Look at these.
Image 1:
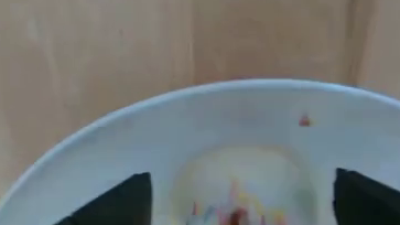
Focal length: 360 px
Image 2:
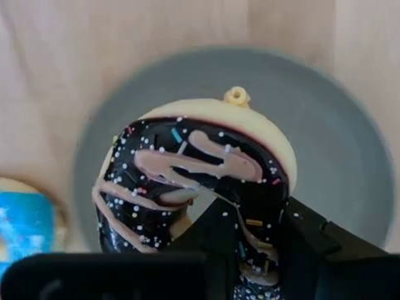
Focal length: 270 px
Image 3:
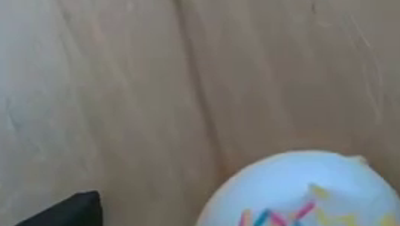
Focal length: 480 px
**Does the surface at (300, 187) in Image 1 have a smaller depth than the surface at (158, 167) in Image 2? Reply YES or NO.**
NO

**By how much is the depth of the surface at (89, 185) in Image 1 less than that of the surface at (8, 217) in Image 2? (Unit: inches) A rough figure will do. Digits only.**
3

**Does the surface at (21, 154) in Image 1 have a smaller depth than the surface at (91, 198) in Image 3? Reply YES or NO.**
NO

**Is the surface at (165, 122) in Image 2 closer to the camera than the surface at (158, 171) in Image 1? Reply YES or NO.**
YES

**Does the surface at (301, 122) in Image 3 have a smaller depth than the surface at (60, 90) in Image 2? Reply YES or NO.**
YES

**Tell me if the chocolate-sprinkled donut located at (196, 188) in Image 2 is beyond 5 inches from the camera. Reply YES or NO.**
NO

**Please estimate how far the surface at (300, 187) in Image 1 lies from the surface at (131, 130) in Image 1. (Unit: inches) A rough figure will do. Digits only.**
2

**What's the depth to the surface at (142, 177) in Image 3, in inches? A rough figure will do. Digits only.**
5

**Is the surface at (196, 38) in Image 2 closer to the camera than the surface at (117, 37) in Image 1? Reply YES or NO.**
NO

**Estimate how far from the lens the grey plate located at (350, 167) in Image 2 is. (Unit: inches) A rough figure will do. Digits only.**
6

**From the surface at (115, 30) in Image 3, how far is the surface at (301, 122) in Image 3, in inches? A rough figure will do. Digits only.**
2

